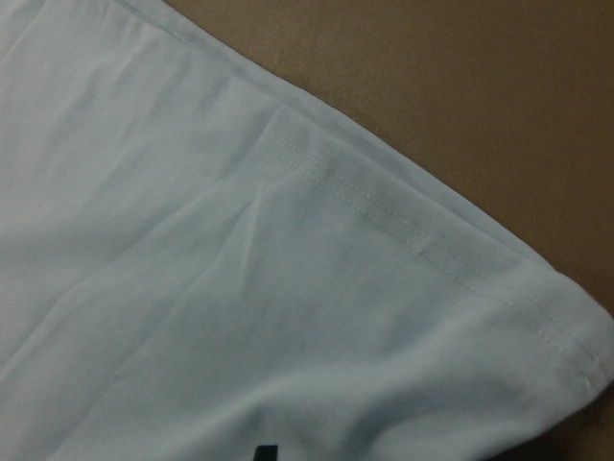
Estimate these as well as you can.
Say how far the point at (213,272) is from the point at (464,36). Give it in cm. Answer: ~15.1 centimeters
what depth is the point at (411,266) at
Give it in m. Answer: ~0.171 meters
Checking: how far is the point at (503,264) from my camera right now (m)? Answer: ~0.161 meters
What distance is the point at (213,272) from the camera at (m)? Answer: ~0.198 meters
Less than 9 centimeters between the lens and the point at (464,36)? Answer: nope
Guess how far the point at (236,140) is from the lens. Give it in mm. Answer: ~214 millimeters
